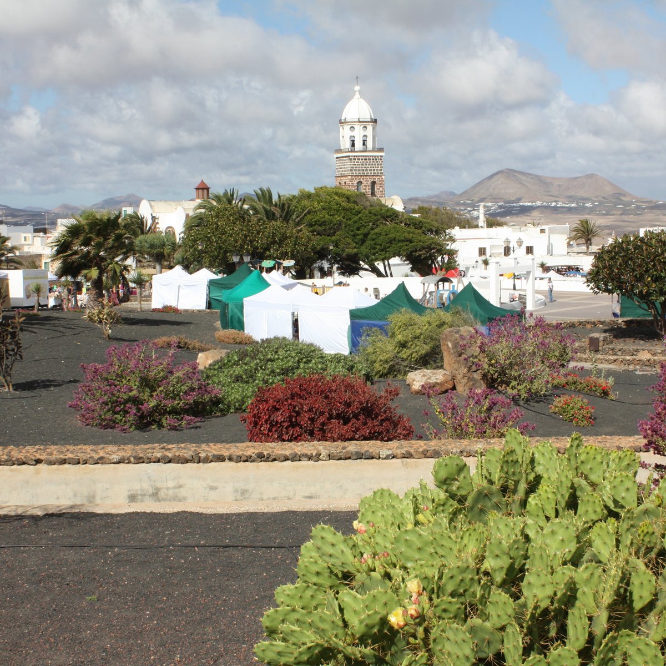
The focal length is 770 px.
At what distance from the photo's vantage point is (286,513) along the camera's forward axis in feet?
26.6

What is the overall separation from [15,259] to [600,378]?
20.2 meters

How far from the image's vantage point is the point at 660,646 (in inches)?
158

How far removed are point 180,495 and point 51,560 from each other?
84.5 inches

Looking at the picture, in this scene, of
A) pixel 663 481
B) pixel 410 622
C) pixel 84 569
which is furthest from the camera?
pixel 84 569

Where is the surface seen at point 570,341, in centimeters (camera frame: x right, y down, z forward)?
(495, 17, 1599)

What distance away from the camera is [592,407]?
41.4 ft

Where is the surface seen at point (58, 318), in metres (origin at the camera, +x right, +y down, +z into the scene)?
(-9.14, -0.47, 25.59)

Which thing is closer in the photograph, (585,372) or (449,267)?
(585,372)

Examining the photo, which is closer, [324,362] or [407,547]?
[407,547]

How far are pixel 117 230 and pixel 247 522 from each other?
1934cm

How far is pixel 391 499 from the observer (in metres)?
5.04

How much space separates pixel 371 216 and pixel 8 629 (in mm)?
60253

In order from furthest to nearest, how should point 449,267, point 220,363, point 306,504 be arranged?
point 449,267 > point 220,363 > point 306,504

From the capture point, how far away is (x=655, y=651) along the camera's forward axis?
3.64 metres

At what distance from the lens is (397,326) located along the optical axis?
17188 millimetres

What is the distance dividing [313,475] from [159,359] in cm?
473

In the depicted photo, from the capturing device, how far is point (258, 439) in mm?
9969

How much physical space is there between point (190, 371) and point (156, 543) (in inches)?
208

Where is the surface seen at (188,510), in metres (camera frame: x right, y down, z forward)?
(-1.54, 1.89, 8.19)

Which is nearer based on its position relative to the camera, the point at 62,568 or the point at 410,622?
the point at 410,622

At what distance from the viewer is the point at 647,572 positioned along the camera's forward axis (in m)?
3.92

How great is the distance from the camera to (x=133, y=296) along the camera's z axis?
45250 mm
